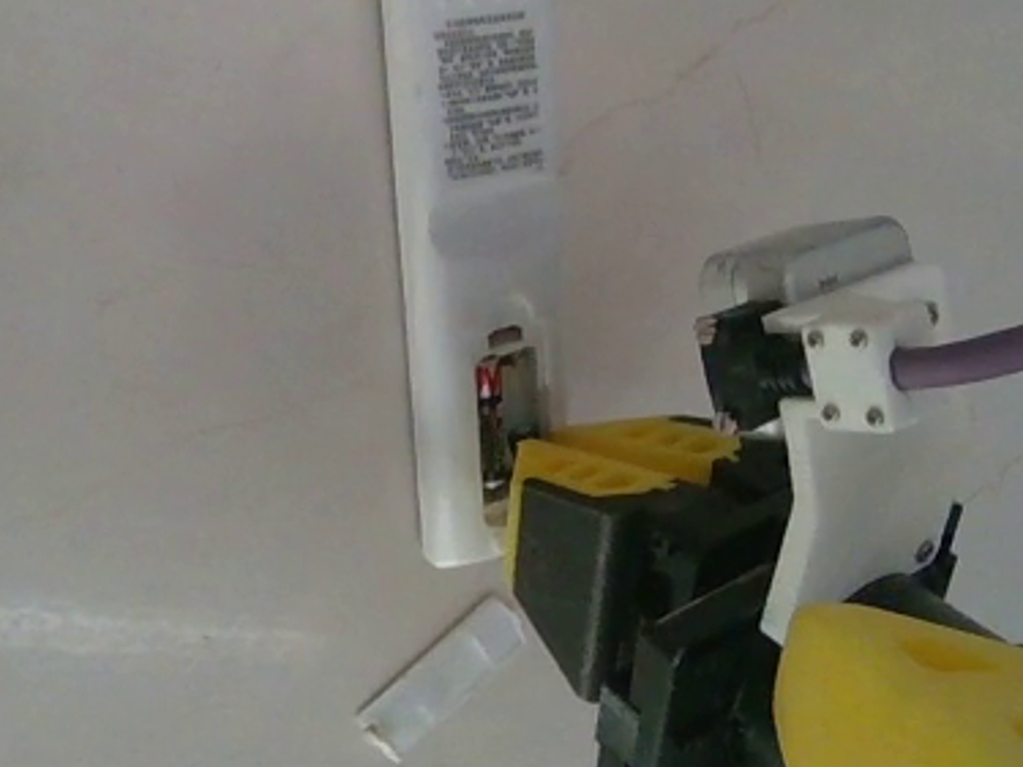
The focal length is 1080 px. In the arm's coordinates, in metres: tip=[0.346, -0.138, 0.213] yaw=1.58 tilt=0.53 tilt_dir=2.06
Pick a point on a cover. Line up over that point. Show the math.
Cover: at (443, 681)
Spot straight below the gripper: (4, 264)
Gap right in the image ≈ 0.125 m
Gap up in the image ≈ -0.154 m
Image right, in the arm's axes = (cos(yaw), sin(yaw)) = (cos(1.58), sin(1.58)) = (-0.009, 1.000)
Image up, in the arm's axes = (-sin(yaw), cos(yaw)) = (-1.000, -0.009)
Move = gap right × image right + gap up × image up = 0.125 × (-0.009, 1.000) + (-0.154) × (-1.000, -0.009) = (0.153, 0.126) m
Goal = tip + move = (0.346, -0.138) + (0.153, 0.126) = (0.499, -0.012) m
Distance to move = √(0.153² + 0.126²) = 0.198 m
Lined up before moving (within 0.02 m)? 0.198 ≥ 0.02, so no
